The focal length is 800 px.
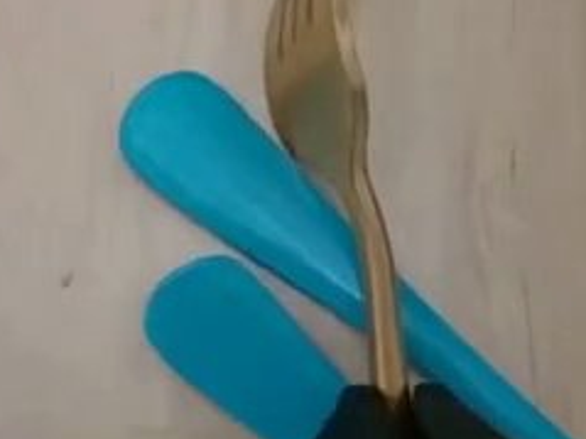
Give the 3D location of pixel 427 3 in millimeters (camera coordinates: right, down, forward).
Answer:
(22, -34, 128)

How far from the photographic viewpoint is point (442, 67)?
0.413 ft

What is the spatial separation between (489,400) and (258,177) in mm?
47

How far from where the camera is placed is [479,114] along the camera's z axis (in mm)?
125

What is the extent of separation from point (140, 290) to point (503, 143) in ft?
0.196

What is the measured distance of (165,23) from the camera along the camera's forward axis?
12.7cm

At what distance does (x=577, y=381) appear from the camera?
116mm

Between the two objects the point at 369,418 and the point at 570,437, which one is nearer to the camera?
the point at 369,418

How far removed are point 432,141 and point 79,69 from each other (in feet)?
0.181

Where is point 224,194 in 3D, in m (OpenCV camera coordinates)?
(-0.010, -0.003, 0.119)

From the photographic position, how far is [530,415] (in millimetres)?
112

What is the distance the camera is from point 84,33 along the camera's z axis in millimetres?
127

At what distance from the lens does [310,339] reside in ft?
0.382

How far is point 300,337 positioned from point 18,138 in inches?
2.05

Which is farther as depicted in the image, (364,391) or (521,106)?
(521,106)

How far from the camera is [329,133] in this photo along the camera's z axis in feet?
0.374

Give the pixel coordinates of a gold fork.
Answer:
(334, 106)
